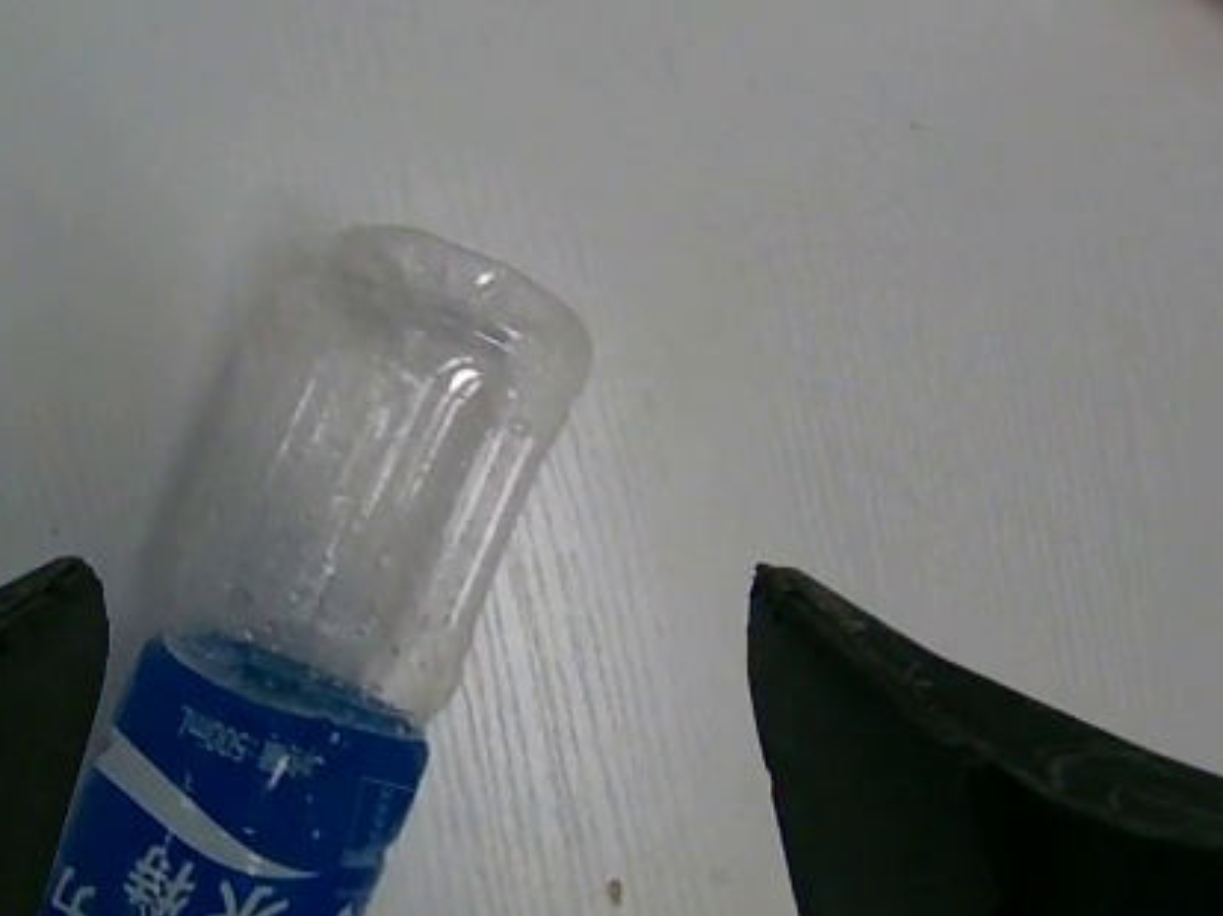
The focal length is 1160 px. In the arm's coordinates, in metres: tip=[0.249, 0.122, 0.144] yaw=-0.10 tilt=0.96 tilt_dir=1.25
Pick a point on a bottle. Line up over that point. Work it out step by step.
Bottle: pixel (403, 388)
Going straight down, the gripper lands at: (285, 551)
Offset right in the picture ≈ 0.028 m
Offset up in the picture ≈ 0.039 m
Picture right, in the arm's axes = (cos(yaw), sin(yaw)) = (cos(-0.10), sin(-0.10)) = (0.995, -0.100)
Picture up, in the arm's axes = (-sin(yaw), cos(yaw)) = (0.100, 0.995)
Move = offset right × picture right + offset up × picture up = 0.028 × (0.995, -0.100) + 0.039 × (0.100, 0.995) = (0.032, 0.036) m
Goal = tip + move = (0.249, 0.122) + (0.032, 0.036) = (0.281, 0.158) m
Length of the move = √(0.032² + 0.036²) = 0.048 m
Lined up to begin with (within 0.02 m)? 0.048 ≥ 0.02, so no
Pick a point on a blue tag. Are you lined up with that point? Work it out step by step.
Blue tag: pixel (237, 817)
Going straight down, the gripper lands at: (285, 551)
Offset right in the picture ≈ -0.017 m
Offset up in the picture ≈ -0.046 m
Picture right, in the arm's axes = (cos(yaw), sin(yaw)) = (cos(-0.10), sin(-0.10)) = (0.995, -0.100)
Picture up, in the arm's axes = (-sin(yaw), cos(yaw)) = (0.100, 0.995)
Move = offset right × picture right + offset up × picture up = -0.017 × (0.995, -0.100) + (-0.046) × (0.100, 0.995) = (-0.022, -0.044) m
Goal = tip + move = (0.249, 0.122) + (-0.022, -0.044) = (0.227, 0.078) m
Length of the move = √((-0.022)² + (-0.044)²) = 0.049 m
Lined up (within 0.02 m)? 0.049 ≥ 0.02, so no
